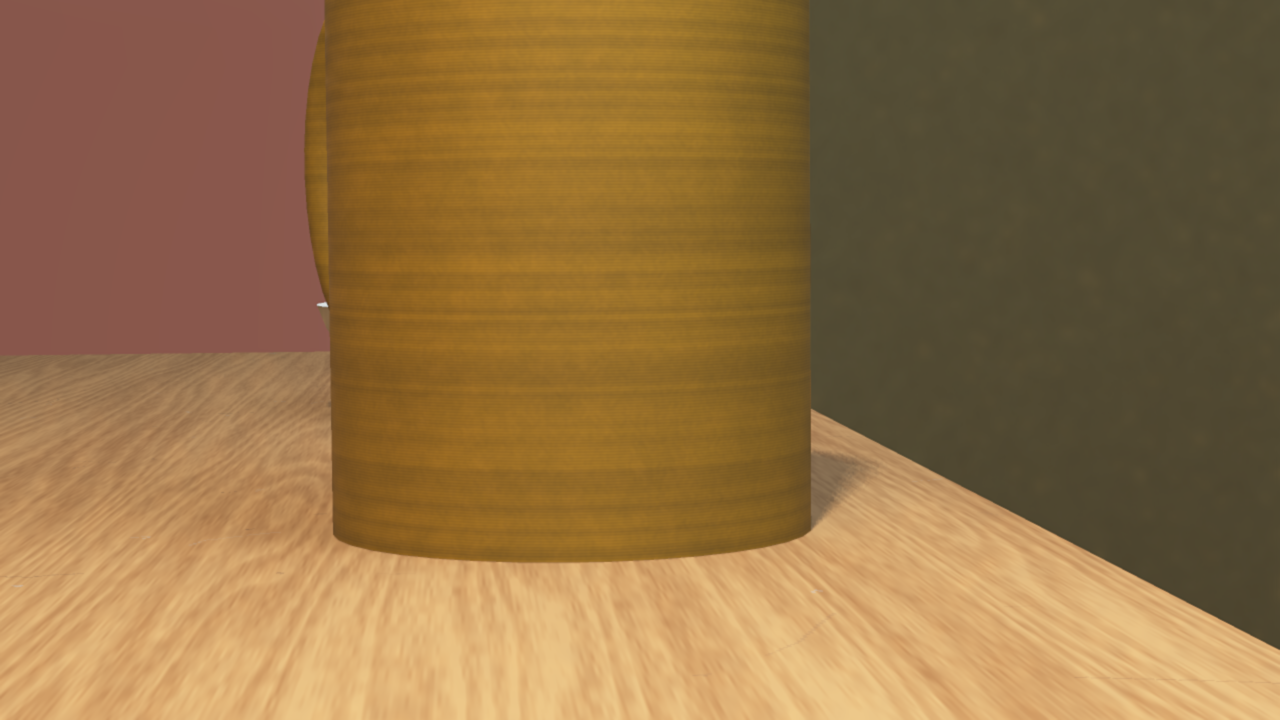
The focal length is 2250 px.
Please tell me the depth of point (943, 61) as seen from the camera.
The depth is 430.5 centimetres.

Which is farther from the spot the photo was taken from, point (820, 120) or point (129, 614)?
That's point (820, 120).

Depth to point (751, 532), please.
I'd say 33.1 centimetres.

